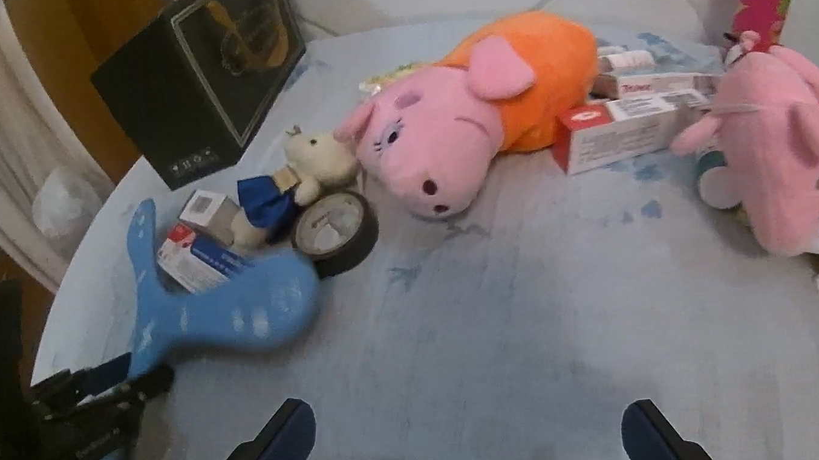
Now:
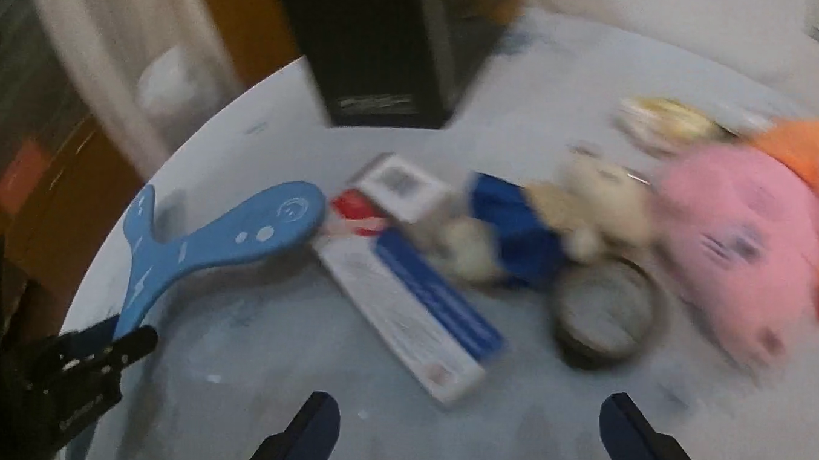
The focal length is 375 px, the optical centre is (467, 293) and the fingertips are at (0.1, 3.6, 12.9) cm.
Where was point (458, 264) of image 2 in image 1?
[237, 238]
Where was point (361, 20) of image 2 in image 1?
[162, 109]
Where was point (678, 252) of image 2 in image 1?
[365, 165]
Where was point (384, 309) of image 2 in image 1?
[198, 282]
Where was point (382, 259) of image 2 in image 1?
[195, 255]
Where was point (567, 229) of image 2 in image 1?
[294, 187]
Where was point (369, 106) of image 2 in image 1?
[189, 165]
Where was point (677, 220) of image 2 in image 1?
[358, 145]
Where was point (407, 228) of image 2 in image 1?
[207, 230]
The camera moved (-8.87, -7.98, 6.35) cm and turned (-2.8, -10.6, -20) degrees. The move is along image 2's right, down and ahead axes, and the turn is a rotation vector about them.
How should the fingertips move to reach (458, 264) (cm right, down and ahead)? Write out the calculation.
Same point in image 1: (237, 238)
Lens distortion: too large to triangulate
Depth ~ 18.3 cm
Right of the camera = (x - centre x) * depth / focal length = (458 - 467) * 18.3 / 375 = -0.4 cm
Down from the camera = (y - centre y) * depth / focal length = (264 - 293) * 18.3 / 375 = -1.4 cm
From the fingertips = (right, down, depth) - fingertips = (-0.4, -1.4, 18.3) - (0.1, 3.6, 12.9) = (-0.5, -5.0, 5.4) cm
Is that point where the fingertips would close? no
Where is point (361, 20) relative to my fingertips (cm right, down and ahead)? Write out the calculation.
Same point in image 1: (162, 109)
Lens distortion: too large to triangulate
Depth ~ 19.3 cm
Right of the camera ~ -7.1 cm
Down from the camera ~ -18.1 cm
From the fingertips = (right, down, depth) - fingertips = (-7.1, -18.1, 19.3) - (0.1, 3.6, 12.9) = (-7.2, -21.7, 6.4) cm
Is that point where the fingertips would close? no
